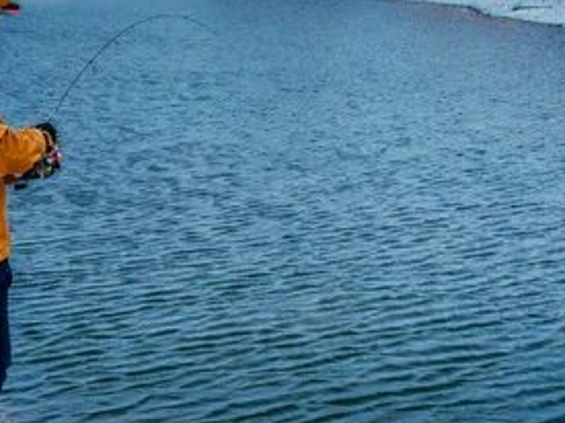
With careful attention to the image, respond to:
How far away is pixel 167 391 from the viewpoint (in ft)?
19.8

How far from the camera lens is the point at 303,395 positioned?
606cm

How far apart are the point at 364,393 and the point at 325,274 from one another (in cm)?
207

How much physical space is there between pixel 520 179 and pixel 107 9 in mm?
22107

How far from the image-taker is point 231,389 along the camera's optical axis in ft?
20.0

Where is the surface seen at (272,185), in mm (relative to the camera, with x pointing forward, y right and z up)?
(10728, -119, 281)

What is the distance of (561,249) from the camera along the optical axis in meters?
8.71

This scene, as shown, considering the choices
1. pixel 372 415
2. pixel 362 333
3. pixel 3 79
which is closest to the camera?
pixel 372 415

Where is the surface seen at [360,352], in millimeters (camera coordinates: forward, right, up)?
(6653, 525, -956)

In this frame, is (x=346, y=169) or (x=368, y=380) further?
(x=346, y=169)

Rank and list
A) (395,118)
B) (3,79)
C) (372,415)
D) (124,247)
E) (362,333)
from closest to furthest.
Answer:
(372,415) < (362,333) < (124,247) < (395,118) < (3,79)

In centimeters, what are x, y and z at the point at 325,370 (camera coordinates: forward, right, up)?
(638, 28, -104)

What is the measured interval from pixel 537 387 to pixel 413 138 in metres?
7.11

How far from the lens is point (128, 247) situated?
28.5 ft

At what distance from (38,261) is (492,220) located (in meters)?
4.30

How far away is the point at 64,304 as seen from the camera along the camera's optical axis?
24.2 ft

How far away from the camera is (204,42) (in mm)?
22921

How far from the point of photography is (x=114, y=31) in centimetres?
2453

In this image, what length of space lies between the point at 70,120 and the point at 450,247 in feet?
24.7

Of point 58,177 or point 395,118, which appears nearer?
point 58,177

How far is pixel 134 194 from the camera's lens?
10405 mm

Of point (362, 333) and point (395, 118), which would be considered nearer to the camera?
point (362, 333)

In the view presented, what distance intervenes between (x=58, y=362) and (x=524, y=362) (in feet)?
10.2
